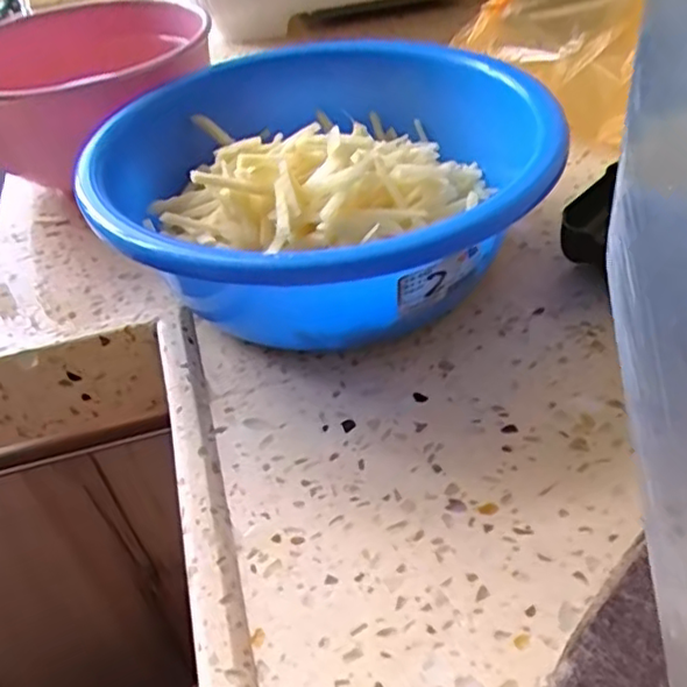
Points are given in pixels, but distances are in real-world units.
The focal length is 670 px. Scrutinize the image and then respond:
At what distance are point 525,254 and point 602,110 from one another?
11.5 cm

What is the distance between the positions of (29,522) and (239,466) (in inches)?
8.81

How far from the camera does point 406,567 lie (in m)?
0.202

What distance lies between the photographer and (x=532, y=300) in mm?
286

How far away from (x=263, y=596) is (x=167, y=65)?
0.893 feet

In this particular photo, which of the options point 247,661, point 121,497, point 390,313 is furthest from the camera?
point 121,497

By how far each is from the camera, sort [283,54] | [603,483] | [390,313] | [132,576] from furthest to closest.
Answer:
[132,576]
[283,54]
[390,313]
[603,483]

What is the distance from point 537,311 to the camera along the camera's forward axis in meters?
0.282

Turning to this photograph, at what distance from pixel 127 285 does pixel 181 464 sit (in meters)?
0.124

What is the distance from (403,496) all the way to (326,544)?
30mm

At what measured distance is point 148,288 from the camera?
1.052ft

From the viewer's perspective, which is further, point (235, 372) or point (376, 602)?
point (235, 372)

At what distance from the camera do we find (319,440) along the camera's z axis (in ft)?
0.788

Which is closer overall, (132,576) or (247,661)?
(247,661)

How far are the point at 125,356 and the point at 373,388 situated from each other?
0.117 metres

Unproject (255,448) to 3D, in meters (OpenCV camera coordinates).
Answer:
(-0.032, 0.038, 0.240)

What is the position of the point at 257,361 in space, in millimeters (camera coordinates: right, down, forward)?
(-35, 7, 276)

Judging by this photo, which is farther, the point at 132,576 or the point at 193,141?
the point at 132,576

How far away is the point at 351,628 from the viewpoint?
0.189 m

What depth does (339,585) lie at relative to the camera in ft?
0.653

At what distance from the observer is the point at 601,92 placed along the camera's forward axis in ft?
1.172

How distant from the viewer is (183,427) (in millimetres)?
246

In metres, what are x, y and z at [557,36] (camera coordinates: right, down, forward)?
(0.110, -0.158, 0.344)
